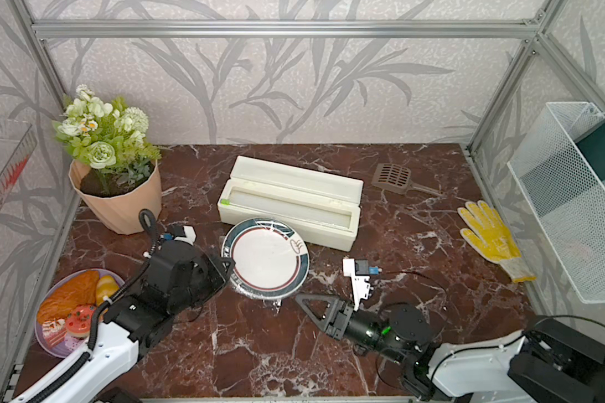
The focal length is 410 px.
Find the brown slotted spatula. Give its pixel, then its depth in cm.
(394, 177), 112.7 cm
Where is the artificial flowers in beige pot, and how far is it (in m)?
(114, 169), 0.928 m
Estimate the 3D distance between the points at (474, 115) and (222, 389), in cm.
99.7
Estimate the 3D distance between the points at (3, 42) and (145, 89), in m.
0.340
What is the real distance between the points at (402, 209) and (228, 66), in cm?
59.6
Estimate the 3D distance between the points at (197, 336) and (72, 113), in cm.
53.5
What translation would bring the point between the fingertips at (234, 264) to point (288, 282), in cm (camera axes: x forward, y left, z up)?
-0.2, -10.7, -3.6
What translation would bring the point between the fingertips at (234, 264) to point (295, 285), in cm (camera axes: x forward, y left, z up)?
-1.2, -12.1, -4.0
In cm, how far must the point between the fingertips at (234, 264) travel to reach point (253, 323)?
17.2
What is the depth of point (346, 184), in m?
1.035
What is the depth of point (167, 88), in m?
1.119
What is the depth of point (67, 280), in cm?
92.4
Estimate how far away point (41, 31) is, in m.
0.955
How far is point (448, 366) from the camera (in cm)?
60.1
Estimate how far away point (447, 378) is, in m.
0.608
